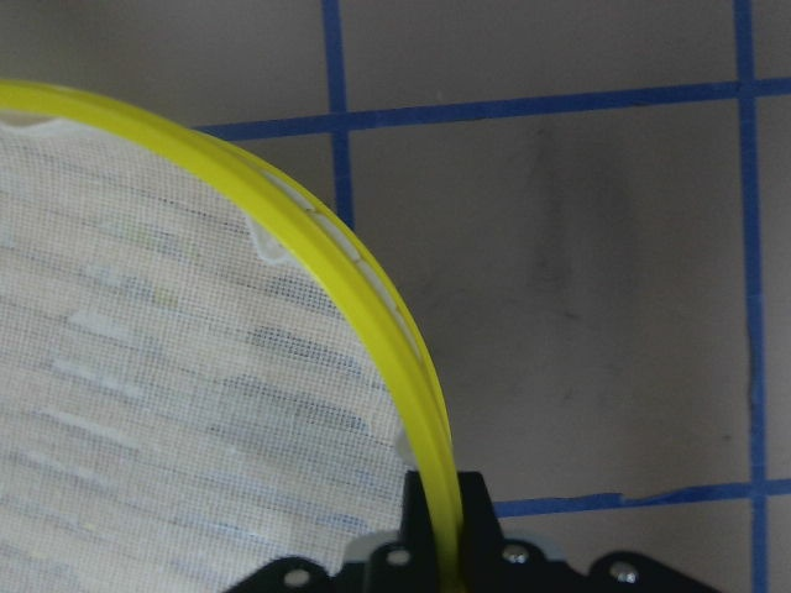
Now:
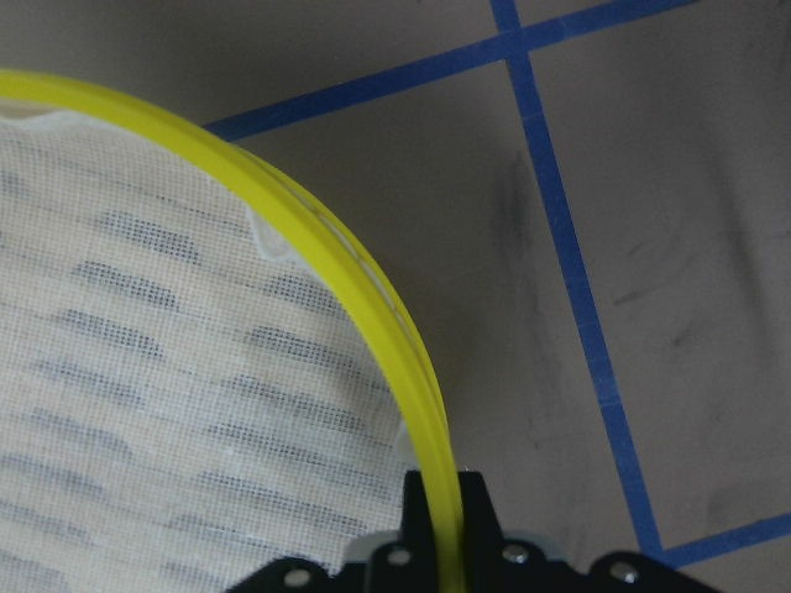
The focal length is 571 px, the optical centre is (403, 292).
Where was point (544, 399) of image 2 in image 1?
hidden
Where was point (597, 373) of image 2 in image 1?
hidden
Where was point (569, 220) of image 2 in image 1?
hidden
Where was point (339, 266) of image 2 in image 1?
moved
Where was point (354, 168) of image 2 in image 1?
hidden
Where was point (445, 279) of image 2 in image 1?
hidden
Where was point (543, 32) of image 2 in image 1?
[364, 119]
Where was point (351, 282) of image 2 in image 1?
moved
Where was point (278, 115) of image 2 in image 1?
hidden
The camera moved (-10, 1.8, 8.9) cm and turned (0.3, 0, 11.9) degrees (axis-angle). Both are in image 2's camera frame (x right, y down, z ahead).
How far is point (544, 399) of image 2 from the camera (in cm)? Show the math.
Match in image 1: hidden, so can't triangulate
Estimated depth ≈ 24.9 cm
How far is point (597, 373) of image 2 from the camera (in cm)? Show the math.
Match in image 1: hidden, so can't triangulate
Estimated depth ≈ 24.9 cm
